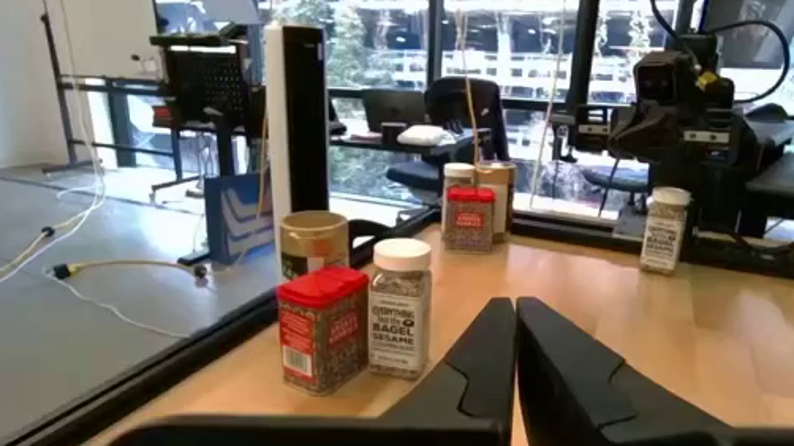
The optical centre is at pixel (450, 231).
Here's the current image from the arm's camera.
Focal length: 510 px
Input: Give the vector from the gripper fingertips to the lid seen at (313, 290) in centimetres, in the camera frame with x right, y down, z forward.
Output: (-11.3, 2.5, 27.6)
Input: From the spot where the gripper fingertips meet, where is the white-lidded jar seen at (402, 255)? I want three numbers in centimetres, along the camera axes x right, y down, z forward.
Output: (-4.7, -0.1, 28.2)
